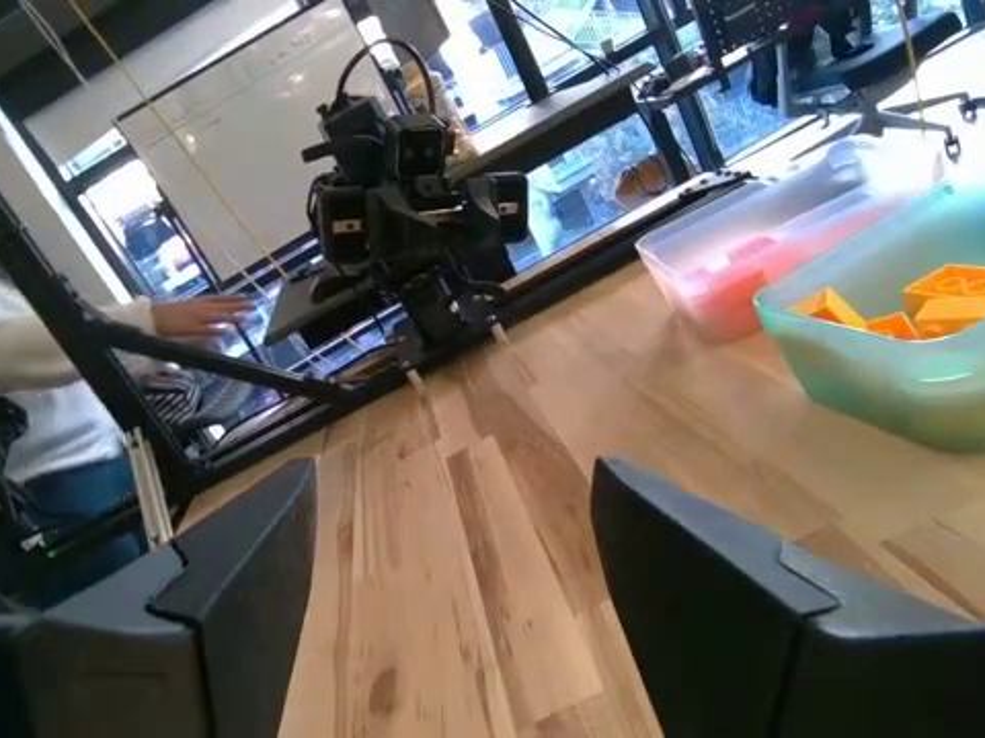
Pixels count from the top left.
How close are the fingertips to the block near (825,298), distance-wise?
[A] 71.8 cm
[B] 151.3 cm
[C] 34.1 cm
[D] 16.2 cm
C
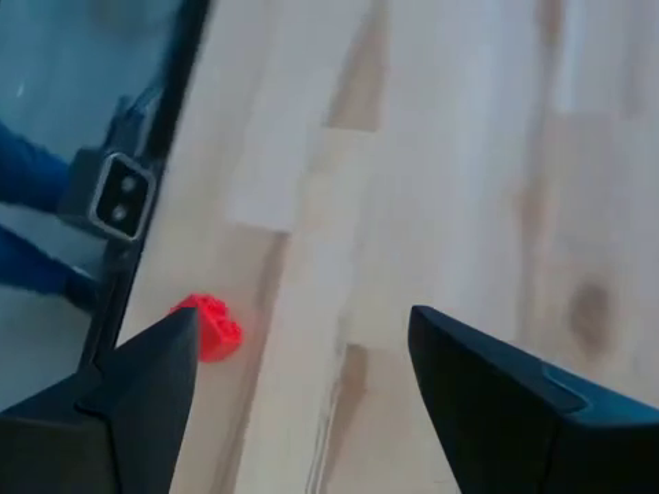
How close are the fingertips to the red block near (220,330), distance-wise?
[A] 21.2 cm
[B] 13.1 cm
B
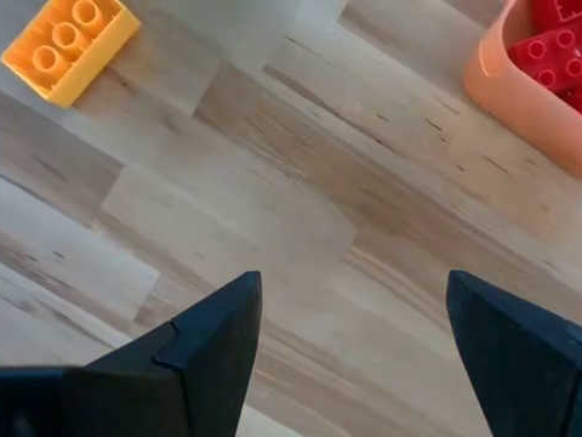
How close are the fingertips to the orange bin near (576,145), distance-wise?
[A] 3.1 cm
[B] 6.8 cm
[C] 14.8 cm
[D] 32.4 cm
C
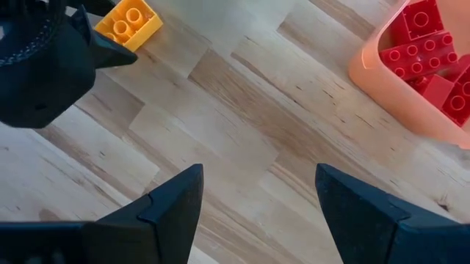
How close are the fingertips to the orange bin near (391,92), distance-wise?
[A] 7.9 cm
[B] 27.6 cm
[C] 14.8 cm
C
